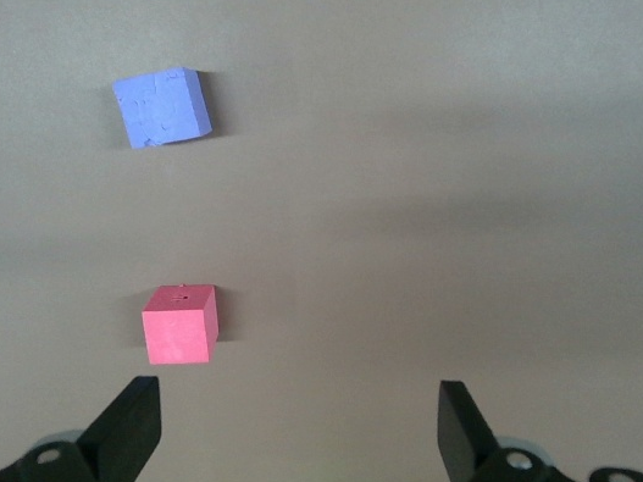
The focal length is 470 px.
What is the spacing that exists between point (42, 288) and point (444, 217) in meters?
0.441

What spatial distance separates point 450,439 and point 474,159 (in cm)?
39.7

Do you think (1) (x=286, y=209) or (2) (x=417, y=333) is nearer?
(1) (x=286, y=209)

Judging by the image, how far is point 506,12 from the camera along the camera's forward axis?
1.460 feet

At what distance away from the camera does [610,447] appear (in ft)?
2.019

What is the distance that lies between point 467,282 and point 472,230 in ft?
0.203

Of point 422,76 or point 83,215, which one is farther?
point 83,215

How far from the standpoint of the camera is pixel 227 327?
1.760ft

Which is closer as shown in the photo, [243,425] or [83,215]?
[83,215]

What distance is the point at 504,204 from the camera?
505mm

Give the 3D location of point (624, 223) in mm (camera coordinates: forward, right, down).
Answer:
(518, 338, -19)

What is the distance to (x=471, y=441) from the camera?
115 millimetres

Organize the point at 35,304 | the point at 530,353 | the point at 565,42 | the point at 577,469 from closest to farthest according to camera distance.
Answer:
the point at 565,42, the point at 35,304, the point at 530,353, the point at 577,469

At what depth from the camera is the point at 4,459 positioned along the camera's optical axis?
1.901 ft

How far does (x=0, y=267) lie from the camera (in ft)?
1.652

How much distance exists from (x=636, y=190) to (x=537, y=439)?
333 millimetres

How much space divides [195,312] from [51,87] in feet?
0.842

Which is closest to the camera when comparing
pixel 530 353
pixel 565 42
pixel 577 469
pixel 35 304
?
pixel 565 42

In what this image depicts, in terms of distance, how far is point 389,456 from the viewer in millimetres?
604

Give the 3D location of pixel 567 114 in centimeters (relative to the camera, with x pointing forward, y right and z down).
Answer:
(47.7, 25.4, -13.1)

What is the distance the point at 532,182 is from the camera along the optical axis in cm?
49.9

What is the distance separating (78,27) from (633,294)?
0.657 meters

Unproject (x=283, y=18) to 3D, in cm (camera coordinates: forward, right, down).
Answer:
(43.9, -3.6, -20.9)
